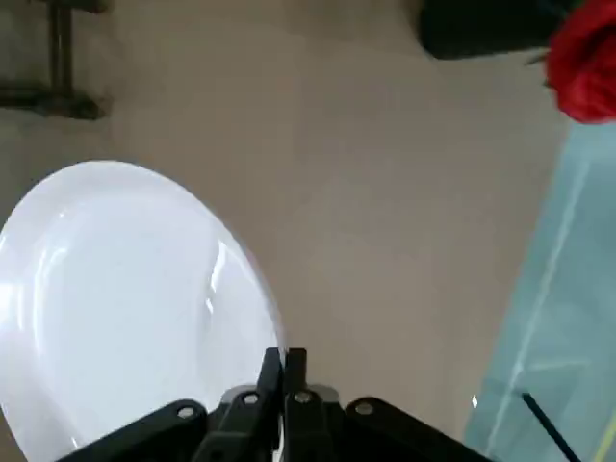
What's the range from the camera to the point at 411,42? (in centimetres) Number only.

48.4

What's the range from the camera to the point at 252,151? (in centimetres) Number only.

47.5

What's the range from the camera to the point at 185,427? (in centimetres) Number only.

9.8

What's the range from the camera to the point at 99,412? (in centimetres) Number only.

19.7

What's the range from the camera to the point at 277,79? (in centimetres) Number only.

45.3

